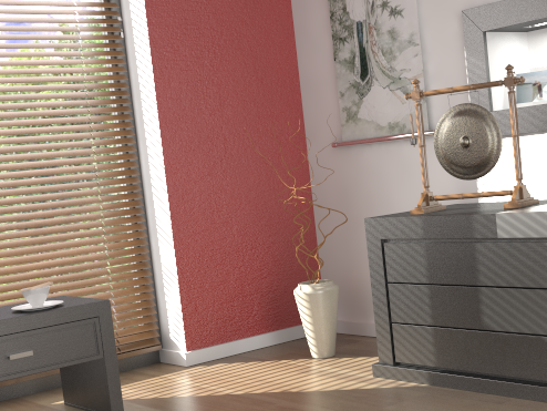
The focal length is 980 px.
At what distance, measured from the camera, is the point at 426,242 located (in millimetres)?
3449

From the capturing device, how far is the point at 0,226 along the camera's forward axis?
13.4 ft

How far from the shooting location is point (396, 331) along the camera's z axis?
11.8ft

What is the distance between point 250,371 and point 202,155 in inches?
39.8

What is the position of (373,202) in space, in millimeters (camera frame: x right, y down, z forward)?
(457, -15, 4457)

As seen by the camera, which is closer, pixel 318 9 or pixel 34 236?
pixel 34 236

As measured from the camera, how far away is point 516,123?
3.39 metres

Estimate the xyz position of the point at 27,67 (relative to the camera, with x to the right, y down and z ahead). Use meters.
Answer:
(-1.03, -0.58, 4.24)

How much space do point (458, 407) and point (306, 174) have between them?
1915 mm

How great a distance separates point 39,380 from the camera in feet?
13.7

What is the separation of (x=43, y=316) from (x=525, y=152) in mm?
1872

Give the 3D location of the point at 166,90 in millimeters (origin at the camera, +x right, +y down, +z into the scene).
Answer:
(-462, -500, 4357)

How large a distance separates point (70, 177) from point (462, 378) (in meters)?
1.92

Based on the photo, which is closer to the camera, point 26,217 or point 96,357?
point 96,357

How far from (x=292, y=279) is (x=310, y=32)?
46.4 inches

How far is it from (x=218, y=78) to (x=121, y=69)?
432mm

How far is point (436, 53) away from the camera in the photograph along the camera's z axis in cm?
405

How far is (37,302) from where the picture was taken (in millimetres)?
3522

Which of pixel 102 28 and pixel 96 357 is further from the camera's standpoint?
pixel 102 28

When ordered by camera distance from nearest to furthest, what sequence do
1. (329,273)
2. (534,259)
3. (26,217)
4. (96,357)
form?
(534,259), (96,357), (26,217), (329,273)

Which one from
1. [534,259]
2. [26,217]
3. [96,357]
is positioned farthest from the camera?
[26,217]

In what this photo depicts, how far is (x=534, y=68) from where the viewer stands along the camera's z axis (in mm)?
3796

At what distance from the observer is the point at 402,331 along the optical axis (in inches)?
141
